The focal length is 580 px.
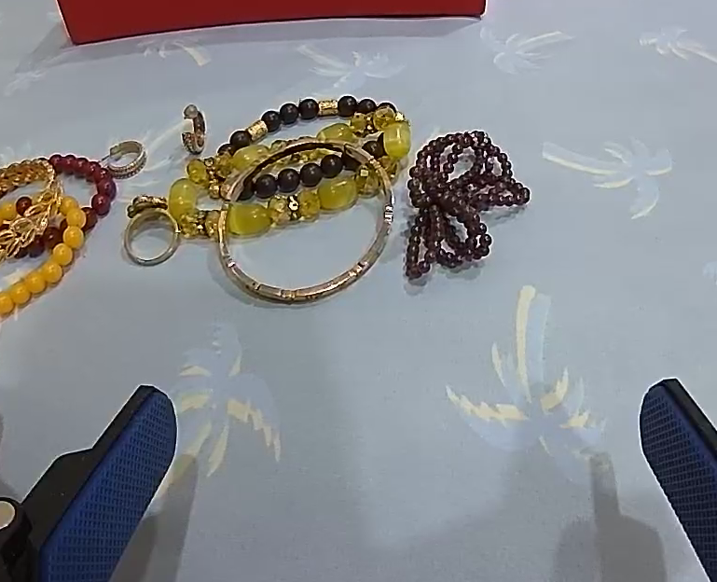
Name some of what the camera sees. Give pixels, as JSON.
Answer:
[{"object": "gold ring", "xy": [150, 244]}, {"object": "thin gold bangle", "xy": [313, 226]}, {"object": "yellow-and-black bead bracelet", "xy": [313, 156]}]

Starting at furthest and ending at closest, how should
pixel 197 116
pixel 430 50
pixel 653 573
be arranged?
pixel 430 50
pixel 197 116
pixel 653 573

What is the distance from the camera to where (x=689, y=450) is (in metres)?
0.089

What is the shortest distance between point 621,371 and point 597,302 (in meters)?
0.024

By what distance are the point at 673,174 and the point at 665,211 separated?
0.86 inches

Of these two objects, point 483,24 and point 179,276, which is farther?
point 483,24

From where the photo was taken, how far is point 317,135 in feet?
0.689

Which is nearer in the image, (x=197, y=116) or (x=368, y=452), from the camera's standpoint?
(x=368, y=452)

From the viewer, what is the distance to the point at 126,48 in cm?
27.8

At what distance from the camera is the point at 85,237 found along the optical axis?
7.69 inches

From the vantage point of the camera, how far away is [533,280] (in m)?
0.170

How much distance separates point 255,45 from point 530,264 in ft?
0.586

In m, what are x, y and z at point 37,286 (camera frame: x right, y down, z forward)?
(-0.111, 0.001, 0.178)

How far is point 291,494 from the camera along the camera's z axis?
5.39 inches

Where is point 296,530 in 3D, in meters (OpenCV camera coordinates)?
(-0.016, 0.058, 0.131)

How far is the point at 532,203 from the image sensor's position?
18.8 cm

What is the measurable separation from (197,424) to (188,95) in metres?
0.157

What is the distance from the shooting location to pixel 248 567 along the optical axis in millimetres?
126
